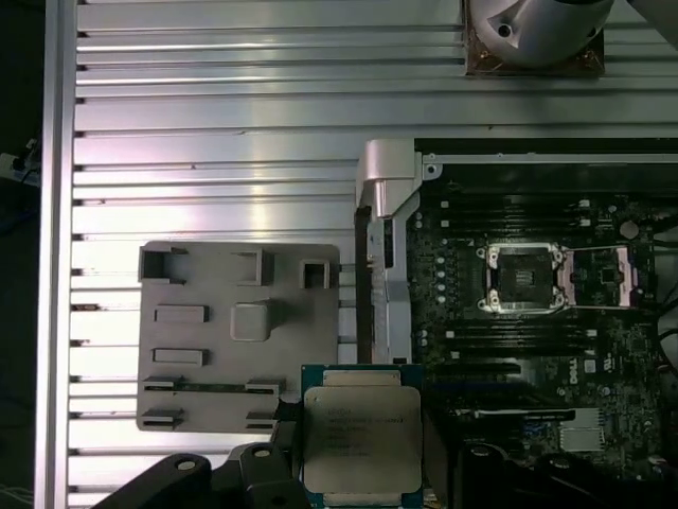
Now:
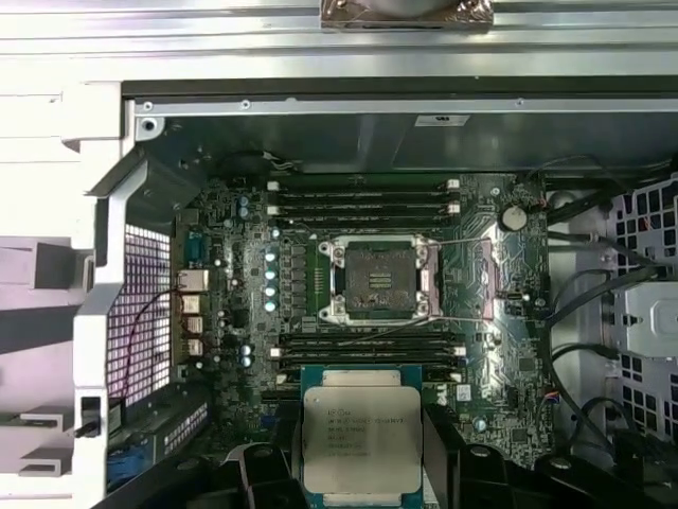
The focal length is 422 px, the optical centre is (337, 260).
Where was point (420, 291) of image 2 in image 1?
[555, 286]
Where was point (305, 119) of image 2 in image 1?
[532, 165]
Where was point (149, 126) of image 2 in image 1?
[431, 170]
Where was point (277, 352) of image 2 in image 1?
[452, 334]
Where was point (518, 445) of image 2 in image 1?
[633, 407]
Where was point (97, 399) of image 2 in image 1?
[405, 359]
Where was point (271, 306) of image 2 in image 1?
[443, 299]
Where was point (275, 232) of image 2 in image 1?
[444, 240]
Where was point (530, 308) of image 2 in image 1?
[640, 299]
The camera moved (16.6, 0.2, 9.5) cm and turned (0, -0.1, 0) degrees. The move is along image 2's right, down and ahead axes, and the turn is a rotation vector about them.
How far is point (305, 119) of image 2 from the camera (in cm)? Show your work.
Same point in image 1: (532, 165)
Lens distortion: small
With the camera's turn undone = (532, 165) rotated by (0, 0.1, 0) degrees = (533, 165)
Shift in x = 533 - 305 = 228 px
Pixels from centre = 533 - 337 = 196 px
Depth = (focal length * move right - pixels from centre * move ahead) / shift = (422 * 16.6 - 196 * 9.5) / 228 = (7005.2 - 1862) / 228 = 5143.2 / 228 = 22.6 cm
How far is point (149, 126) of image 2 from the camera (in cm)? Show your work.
Same point in image 1: (431, 170)
Lens distortion: small
With the camera's turn undone = (431, 170) rotated by (0, 0.1, 0) degrees = (432, 170)
Shift in x = 432 - 149 = 283 px
Pixels from centre = 432 - 337 = 95 px
Depth = (focal length * move right - pixels from centre * move ahead) / shift = (422 * 16.6 - 95 * 9.5) / 283 = (7005.2 - 902.5) / 283 = 6102.7 / 283 = 21.6 cm
